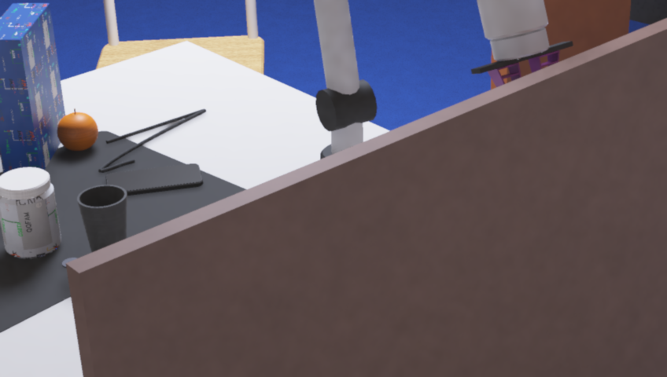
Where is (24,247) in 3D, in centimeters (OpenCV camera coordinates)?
(-41.6, 8.0, 175.7)

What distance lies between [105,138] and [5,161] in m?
0.181

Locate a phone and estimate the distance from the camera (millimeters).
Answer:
[157, 179], 1952 millimeters

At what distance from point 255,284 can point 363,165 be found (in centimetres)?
14.4

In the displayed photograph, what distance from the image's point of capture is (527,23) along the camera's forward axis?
4.734 ft

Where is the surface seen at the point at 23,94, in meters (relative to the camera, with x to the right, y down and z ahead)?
(-0.458, -0.139, 1.933)

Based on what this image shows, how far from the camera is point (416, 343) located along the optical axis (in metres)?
1.285

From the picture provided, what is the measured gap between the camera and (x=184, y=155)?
204.2 centimetres

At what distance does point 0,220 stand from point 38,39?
1.125 ft

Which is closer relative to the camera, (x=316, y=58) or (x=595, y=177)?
(x=595, y=177)

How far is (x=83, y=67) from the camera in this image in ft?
15.258

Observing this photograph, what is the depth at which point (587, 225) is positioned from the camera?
141.4 centimetres

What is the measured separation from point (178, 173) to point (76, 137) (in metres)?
0.189

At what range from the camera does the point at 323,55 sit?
1.889 meters

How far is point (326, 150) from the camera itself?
1.961 metres

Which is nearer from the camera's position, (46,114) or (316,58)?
(46,114)

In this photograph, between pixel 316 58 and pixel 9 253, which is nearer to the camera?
pixel 9 253

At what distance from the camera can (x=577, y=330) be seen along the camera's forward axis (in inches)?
57.98
